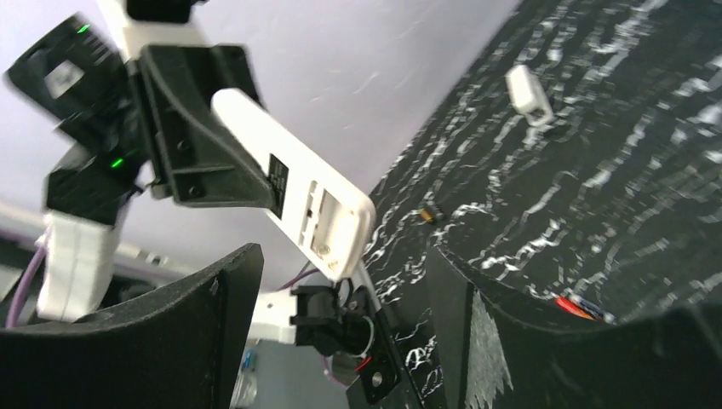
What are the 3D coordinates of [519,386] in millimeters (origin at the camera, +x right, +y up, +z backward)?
(28, -32, -65)

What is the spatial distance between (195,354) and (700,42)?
1.810 ft

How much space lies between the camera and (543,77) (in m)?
0.549

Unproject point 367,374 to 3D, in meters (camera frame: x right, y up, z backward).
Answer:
(0.009, -0.257, -0.570)

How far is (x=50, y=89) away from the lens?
256 mm

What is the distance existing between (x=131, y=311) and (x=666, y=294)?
0.407 meters

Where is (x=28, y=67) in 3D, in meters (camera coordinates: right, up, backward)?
(-0.226, 0.095, -0.248)

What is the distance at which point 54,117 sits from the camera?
273 mm

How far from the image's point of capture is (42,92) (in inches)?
10.12

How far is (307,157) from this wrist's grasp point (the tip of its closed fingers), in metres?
0.062

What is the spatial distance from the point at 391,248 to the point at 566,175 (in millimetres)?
313

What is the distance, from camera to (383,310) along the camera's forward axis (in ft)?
1.998

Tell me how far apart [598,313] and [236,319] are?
14.38 inches

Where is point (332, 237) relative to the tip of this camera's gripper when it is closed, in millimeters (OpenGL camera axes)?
(-7, 3, -41)

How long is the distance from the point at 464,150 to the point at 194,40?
47.2cm

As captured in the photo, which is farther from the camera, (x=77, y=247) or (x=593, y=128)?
(x=593, y=128)

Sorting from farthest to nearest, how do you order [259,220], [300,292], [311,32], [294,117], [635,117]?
1. [259,220]
2. [294,117]
3. [311,32]
4. [300,292]
5. [635,117]

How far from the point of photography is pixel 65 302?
0.405 meters

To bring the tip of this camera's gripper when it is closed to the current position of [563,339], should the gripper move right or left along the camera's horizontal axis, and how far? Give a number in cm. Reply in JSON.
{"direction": "right", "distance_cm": 3.6}

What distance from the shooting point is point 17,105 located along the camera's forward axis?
0.580m

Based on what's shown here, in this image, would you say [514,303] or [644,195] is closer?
[514,303]

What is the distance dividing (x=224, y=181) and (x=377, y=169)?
23.41 inches

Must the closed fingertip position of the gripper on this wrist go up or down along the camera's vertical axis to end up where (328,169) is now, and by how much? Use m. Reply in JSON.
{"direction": "up", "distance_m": 0.037}

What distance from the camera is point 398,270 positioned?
62.3cm

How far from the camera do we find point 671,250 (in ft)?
1.100

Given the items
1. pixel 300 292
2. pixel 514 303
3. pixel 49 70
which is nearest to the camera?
pixel 514 303

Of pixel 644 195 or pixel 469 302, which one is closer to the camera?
pixel 469 302
